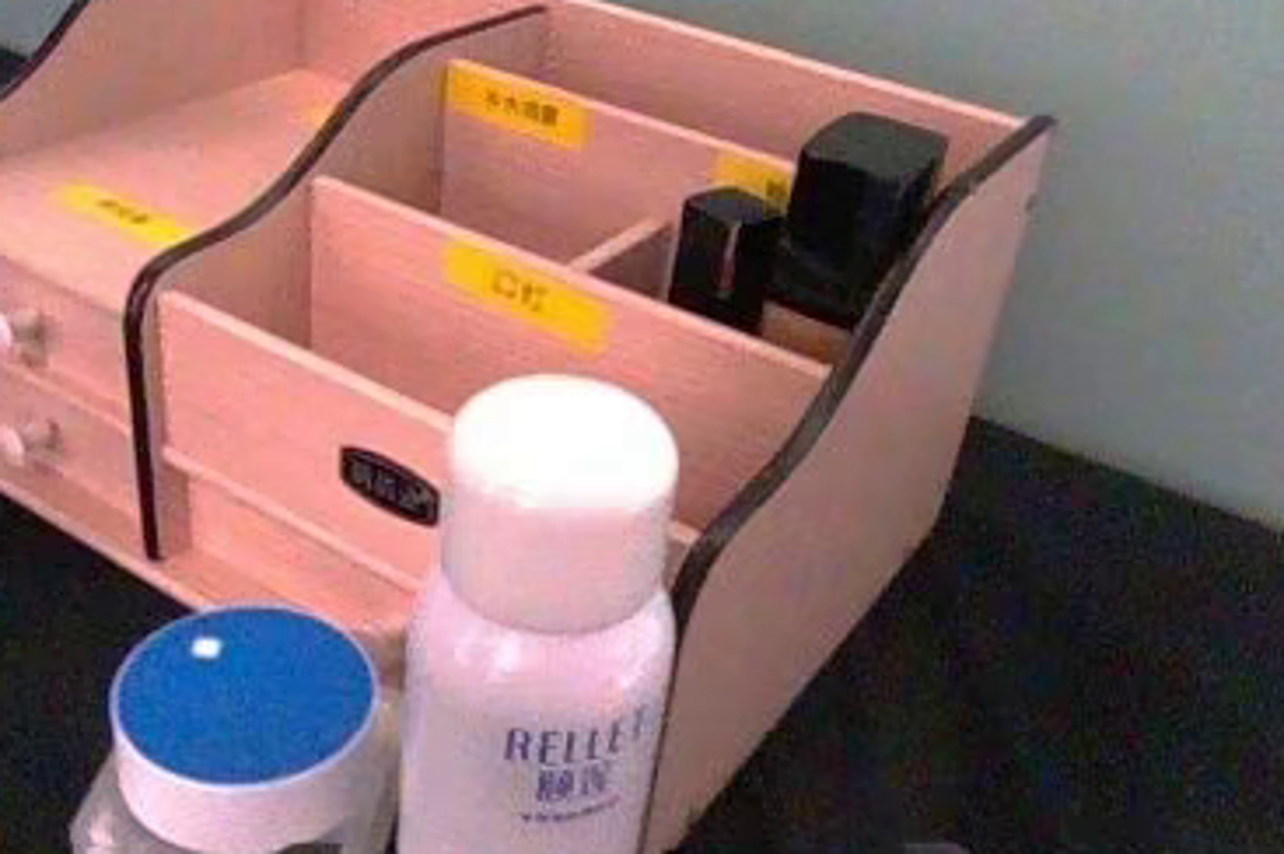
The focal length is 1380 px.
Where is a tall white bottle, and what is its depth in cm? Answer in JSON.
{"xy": [540, 733], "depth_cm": 21.2}
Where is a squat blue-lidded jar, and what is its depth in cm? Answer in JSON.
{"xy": [246, 740], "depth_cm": 27.0}
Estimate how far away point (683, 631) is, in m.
0.270
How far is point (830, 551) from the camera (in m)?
0.345
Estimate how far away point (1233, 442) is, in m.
0.477
